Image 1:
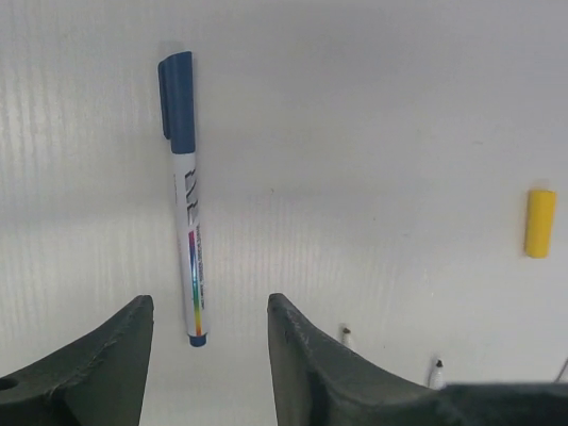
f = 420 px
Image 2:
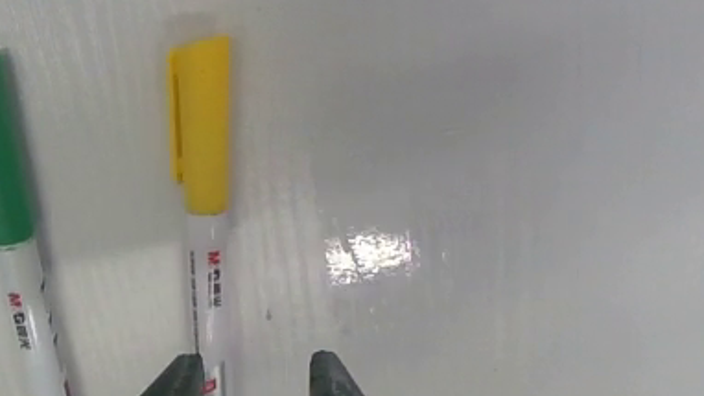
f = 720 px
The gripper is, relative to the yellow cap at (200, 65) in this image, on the right.
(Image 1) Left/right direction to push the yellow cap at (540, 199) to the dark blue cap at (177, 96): left.
